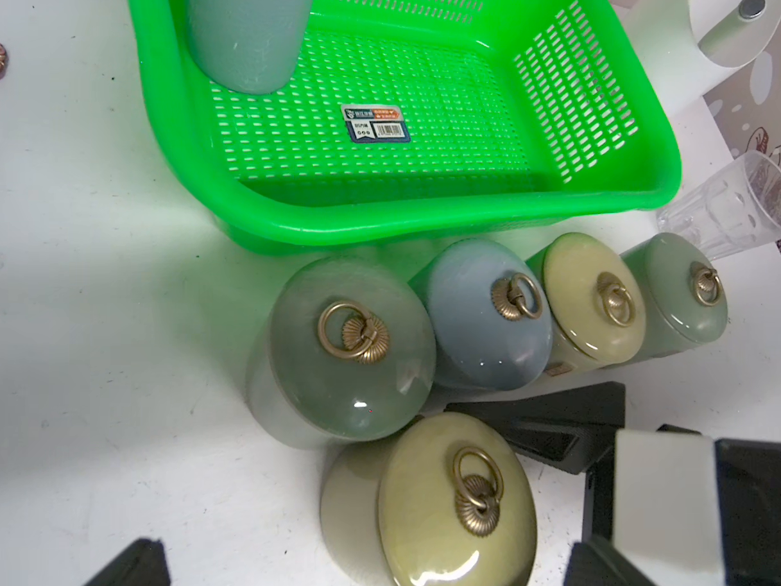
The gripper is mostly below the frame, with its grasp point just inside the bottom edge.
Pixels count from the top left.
- Fingertips: closer than 5cm to the olive tea canister at pixel [426, 496]?
(A) Yes
(B) No
- (B)
